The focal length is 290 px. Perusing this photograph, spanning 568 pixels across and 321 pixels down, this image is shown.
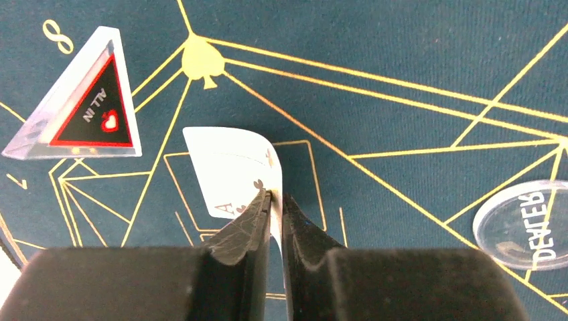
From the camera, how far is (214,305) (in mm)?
48

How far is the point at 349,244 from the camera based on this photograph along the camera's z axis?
0.170m

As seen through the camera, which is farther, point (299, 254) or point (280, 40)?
point (280, 40)

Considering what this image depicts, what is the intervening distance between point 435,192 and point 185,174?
0.137 m

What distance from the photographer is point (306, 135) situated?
141 mm

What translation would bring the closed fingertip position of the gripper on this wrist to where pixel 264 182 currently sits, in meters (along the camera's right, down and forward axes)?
(-0.005, -0.007, 0.005)

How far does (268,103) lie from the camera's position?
137 mm

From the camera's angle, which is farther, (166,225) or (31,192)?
(31,192)

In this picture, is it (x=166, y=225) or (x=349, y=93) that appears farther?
(x=166, y=225)

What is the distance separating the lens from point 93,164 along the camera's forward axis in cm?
19.0

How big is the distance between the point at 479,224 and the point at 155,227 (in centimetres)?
20.0

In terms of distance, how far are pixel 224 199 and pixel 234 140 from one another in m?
0.042

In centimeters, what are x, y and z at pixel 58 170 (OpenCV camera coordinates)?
(-15.6, 0.5, 20.3)

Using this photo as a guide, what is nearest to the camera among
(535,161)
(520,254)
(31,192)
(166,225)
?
(535,161)

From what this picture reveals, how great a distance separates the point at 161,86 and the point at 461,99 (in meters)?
0.138

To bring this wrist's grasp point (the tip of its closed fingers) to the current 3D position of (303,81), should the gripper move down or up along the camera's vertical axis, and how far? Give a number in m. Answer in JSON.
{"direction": "up", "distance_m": 0.054}

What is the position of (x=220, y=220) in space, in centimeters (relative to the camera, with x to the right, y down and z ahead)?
(-3.8, 3.7, 18.8)

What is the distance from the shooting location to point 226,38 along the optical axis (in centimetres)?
12.6

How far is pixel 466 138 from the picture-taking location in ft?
0.401

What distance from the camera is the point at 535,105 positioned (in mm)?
109

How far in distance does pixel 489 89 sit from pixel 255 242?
0.105 metres

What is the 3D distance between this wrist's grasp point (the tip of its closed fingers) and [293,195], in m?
0.016

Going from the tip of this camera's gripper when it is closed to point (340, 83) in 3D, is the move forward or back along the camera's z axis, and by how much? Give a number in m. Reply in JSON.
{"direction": "back", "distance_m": 0.025}

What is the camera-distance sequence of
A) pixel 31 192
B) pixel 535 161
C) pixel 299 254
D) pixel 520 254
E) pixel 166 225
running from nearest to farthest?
pixel 299 254
pixel 535 161
pixel 520 254
pixel 166 225
pixel 31 192

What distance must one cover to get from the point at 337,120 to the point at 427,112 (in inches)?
1.46

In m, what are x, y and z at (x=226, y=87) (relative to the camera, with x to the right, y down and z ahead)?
(-0.025, -0.036, 0.139)

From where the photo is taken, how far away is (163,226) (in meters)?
0.206
